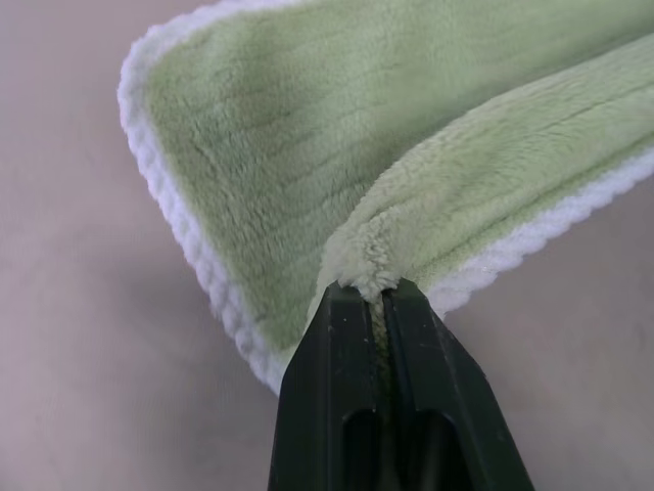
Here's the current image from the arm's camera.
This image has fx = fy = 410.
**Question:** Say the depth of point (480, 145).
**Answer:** Point (480, 145) sits 111 mm from the camera.

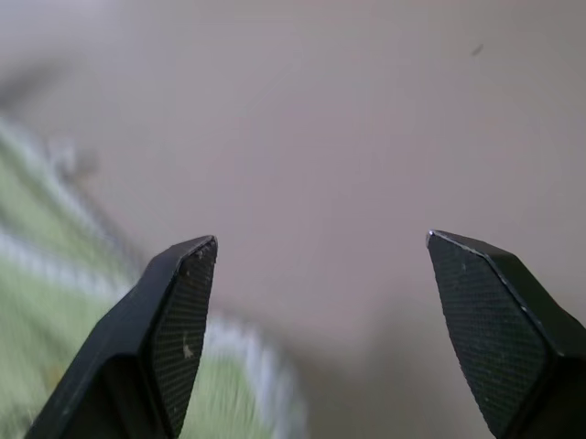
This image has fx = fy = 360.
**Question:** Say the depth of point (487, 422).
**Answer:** Point (487, 422) sits 72 mm from the camera.

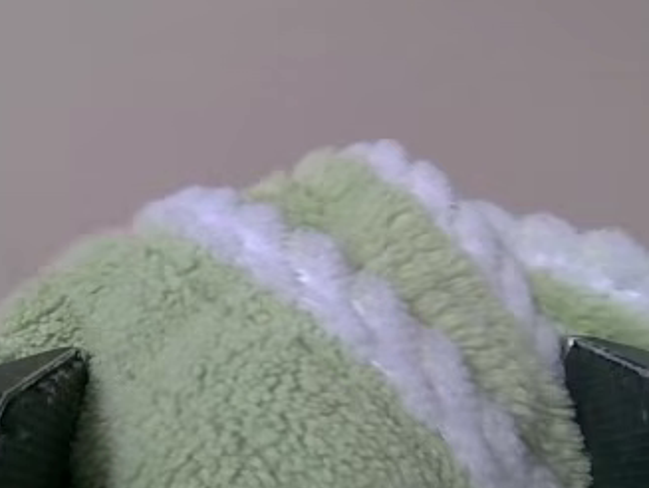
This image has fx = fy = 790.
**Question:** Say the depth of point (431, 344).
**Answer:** Point (431, 344) sits 93 mm from the camera.

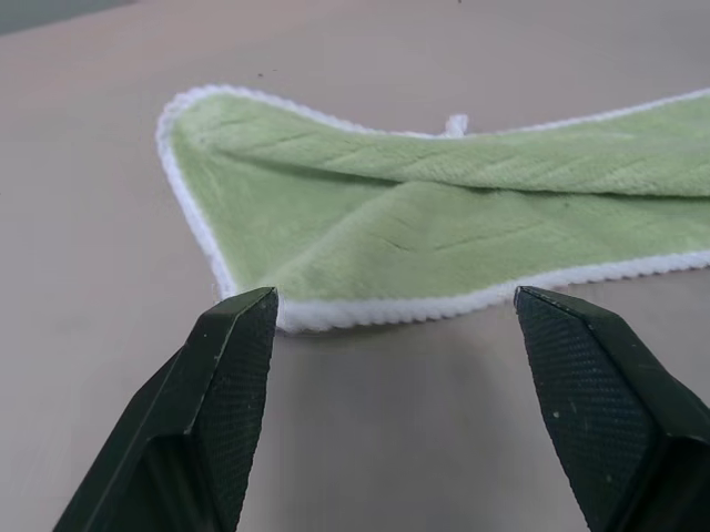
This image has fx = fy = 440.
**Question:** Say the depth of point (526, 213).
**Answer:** Point (526, 213) sits 176 mm from the camera.

